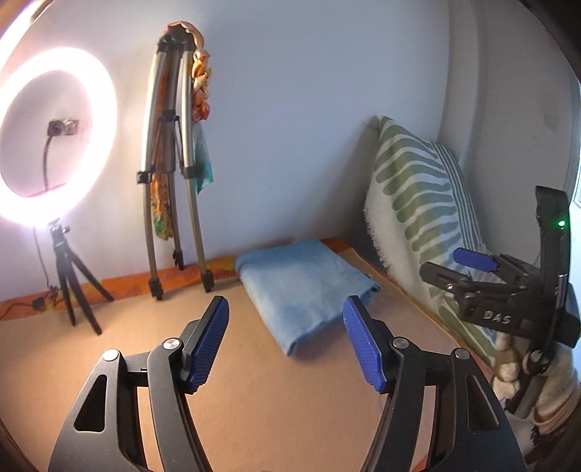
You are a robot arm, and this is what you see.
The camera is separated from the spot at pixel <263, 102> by 357 mm.
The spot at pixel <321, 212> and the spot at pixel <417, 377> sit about 543 mm from each other.
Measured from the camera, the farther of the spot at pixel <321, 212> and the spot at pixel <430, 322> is the spot at pixel <321, 212>.
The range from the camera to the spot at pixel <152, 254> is 319 mm.
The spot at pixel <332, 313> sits 357 mm from the camera.
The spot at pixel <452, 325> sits 398 mm from the camera.
